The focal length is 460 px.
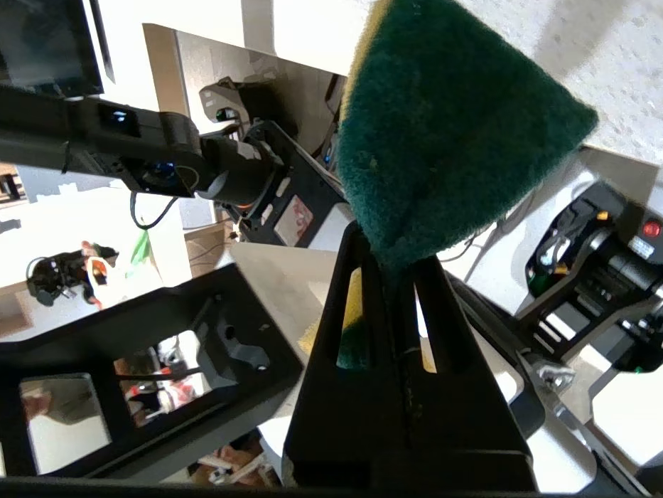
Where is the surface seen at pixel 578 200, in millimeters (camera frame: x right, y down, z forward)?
(503, -99, 921)

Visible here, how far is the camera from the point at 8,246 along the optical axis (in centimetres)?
311.7

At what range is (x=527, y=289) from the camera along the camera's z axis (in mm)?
1081

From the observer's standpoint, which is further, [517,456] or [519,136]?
[519,136]

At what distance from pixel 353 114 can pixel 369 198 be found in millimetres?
19

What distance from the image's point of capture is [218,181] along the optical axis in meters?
0.576

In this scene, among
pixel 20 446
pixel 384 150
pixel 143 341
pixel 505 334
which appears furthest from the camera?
pixel 505 334

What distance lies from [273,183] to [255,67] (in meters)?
1.938

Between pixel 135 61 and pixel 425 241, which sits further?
pixel 135 61

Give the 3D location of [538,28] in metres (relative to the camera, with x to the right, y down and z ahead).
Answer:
(0.123, -0.131, 0.268)

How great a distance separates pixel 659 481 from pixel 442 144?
1.203m

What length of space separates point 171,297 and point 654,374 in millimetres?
969

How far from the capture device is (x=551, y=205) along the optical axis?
973 mm

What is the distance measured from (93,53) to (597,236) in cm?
134.9

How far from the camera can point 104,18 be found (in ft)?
3.926

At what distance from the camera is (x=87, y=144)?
1.431 feet

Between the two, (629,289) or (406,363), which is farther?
(629,289)

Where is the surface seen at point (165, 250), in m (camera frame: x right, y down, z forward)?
(-0.538, 0.004, 1.481)

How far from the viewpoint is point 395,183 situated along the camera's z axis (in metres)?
0.104

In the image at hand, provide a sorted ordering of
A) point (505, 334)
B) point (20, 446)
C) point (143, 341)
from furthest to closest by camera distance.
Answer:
point (505, 334)
point (143, 341)
point (20, 446)

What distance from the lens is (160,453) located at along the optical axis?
218mm

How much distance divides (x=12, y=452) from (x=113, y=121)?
0.341 m

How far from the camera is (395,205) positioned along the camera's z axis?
0.105 meters
